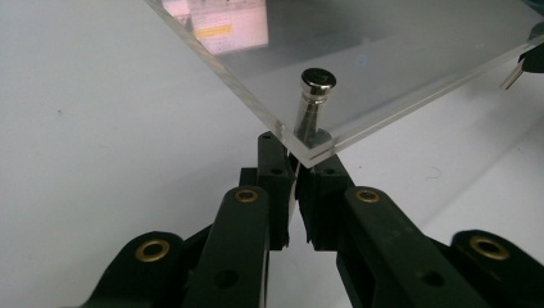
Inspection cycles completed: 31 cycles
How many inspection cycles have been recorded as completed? 31 cycles.
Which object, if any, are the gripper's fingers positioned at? The metal post at the panel's corner.
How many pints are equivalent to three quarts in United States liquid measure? Three quarts are equivalent to six pints.
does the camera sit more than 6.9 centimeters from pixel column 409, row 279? no
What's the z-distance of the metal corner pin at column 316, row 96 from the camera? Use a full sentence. From the viewpoint of this photo, the metal corner pin at column 316, row 96 is 8.8 centimeters away.
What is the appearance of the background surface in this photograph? A plain, whitish-grey surface.
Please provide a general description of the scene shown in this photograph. A black two-fingered gripper with brass-coloured rings at its joints extends from the bottom of the view towards the corner of a clear, transparent panel. A shiny metal post with a rounded head stands at that corner, and a bright reflection is visible on the panel. The background is a plain, pale surface.
